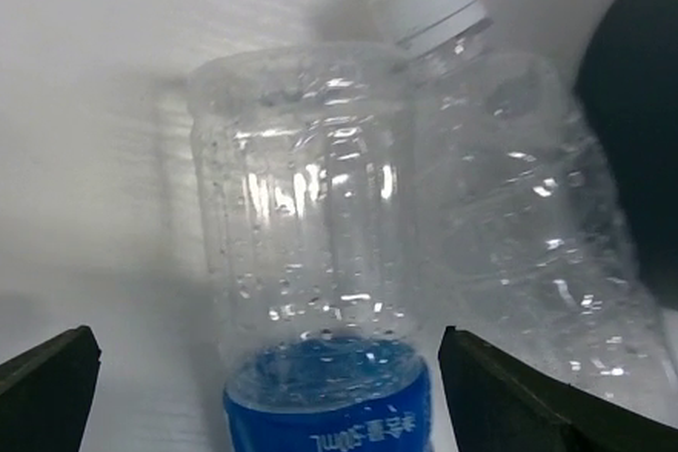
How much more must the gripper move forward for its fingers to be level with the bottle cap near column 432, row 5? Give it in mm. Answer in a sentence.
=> For the fingertips to be even with the bottle cap near column 432, row 5, the arm must advance 81 millimeters.
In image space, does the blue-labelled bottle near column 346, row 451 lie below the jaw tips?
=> Yes.
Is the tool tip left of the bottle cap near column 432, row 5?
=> yes
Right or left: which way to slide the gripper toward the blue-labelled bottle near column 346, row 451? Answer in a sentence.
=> To reach the blue-labelled bottle near column 346, row 451, the hand has to go right.
